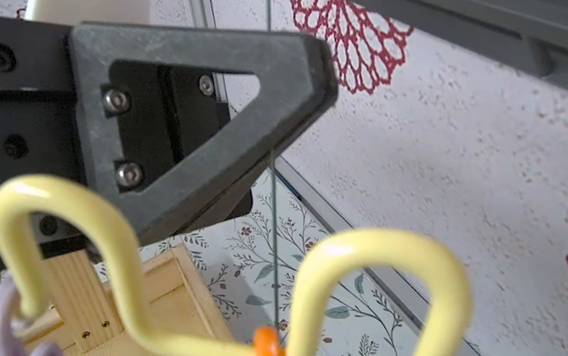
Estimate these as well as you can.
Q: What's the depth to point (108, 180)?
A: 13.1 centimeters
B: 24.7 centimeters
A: A
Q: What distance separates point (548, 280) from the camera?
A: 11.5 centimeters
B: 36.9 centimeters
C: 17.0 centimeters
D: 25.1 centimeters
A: B
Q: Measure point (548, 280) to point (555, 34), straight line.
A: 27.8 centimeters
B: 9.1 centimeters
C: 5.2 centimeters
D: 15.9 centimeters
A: A
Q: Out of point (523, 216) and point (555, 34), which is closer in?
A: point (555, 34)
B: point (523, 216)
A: A
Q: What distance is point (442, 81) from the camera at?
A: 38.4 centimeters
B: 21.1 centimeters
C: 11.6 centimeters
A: A
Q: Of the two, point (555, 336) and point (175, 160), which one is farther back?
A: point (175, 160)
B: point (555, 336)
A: B
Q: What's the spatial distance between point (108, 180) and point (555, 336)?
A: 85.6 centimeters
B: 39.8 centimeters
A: B
